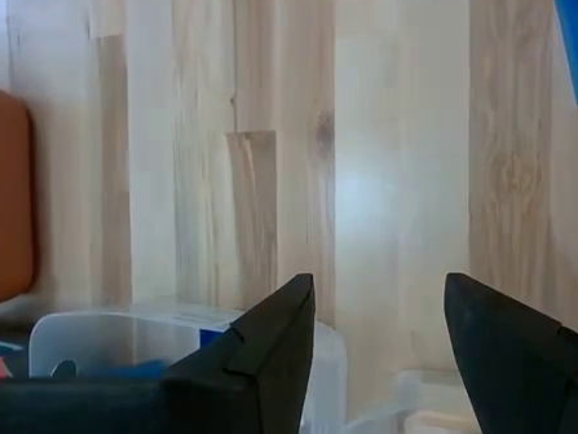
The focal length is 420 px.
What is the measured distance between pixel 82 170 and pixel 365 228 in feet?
0.825

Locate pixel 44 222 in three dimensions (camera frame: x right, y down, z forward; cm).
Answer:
(-21.5, 0.5, 39.9)

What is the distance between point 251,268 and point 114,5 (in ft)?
0.793

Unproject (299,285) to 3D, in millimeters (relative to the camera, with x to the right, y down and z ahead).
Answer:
(3, 16, 98)

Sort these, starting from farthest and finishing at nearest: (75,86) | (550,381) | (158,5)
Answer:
(75,86)
(158,5)
(550,381)

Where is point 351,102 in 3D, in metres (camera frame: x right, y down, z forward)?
(0.042, -0.077, 0.280)

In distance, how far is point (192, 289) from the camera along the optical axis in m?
0.338

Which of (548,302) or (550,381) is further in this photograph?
(548,302)

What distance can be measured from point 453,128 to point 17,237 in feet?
1.197

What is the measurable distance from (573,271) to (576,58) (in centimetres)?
12.0

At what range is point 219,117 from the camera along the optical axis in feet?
1.058

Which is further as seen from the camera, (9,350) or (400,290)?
(9,350)

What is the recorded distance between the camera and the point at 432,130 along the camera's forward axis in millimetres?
259

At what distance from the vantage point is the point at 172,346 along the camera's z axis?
344mm

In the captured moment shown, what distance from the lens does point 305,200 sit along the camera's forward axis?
29.6cm

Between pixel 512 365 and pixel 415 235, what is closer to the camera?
pixel 512 365

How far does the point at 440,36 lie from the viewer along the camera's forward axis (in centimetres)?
25.5

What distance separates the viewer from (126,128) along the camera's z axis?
0.359 meters

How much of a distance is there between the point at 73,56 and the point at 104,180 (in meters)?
0.110

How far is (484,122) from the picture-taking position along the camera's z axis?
24.6 cm

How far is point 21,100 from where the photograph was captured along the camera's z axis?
40.5cm

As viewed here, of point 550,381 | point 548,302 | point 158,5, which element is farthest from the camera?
point 158,5

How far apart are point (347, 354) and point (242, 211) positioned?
0.418 feet
